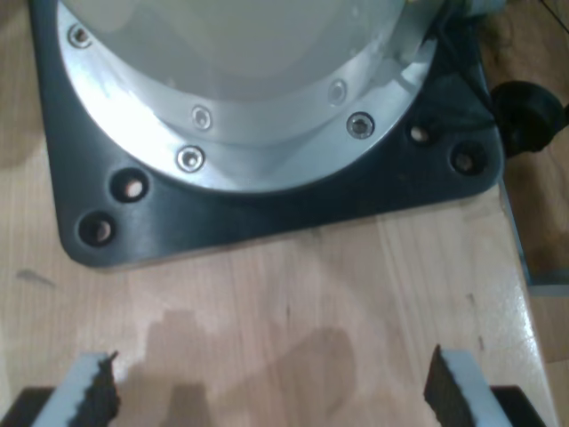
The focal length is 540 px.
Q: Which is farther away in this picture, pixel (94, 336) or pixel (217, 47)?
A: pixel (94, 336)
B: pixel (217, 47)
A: A
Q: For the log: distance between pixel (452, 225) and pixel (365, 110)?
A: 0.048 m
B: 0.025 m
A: A
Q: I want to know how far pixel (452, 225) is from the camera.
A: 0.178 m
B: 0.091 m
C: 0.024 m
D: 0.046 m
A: A
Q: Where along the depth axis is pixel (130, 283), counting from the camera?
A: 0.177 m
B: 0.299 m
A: A
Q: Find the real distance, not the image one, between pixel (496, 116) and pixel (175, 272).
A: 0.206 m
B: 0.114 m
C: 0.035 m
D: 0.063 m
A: B
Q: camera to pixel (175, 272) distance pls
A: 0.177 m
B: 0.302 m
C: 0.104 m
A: A
